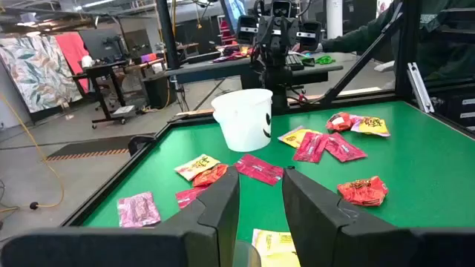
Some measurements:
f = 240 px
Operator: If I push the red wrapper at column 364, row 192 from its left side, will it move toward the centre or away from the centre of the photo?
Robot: away from the centre
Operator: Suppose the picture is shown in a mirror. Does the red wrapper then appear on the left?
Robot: yes
